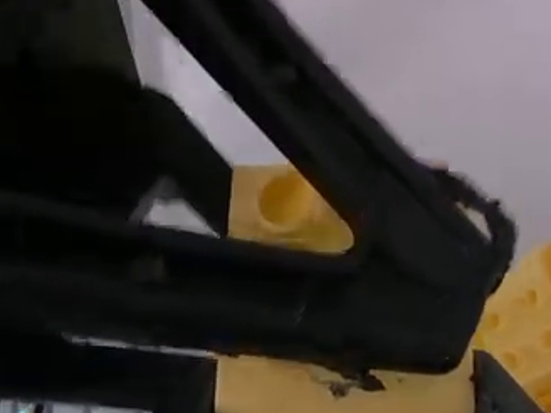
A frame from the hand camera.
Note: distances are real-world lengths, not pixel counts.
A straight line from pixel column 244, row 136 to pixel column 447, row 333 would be 380 mm long.
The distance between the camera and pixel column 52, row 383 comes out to 116 mm.
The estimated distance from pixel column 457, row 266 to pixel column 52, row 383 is 78 mm.
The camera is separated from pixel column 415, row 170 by 68 mm.
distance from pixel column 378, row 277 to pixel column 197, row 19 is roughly 33 mm
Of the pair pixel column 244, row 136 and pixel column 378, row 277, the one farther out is pixel column 244, row 136.
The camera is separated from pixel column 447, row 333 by 64 mm.
